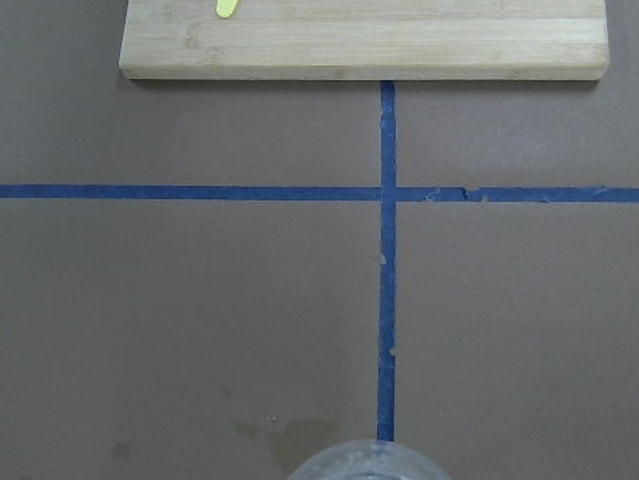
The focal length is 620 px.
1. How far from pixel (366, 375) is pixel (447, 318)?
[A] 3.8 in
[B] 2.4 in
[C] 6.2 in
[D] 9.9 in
B
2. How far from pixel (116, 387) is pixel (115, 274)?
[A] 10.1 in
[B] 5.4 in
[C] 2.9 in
C
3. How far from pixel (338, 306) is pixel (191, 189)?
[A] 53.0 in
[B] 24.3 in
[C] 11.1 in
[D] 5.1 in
D
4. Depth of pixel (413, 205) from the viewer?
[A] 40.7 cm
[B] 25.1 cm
A
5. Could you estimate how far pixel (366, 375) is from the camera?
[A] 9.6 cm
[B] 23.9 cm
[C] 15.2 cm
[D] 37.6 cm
D
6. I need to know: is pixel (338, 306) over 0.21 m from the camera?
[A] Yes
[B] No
A
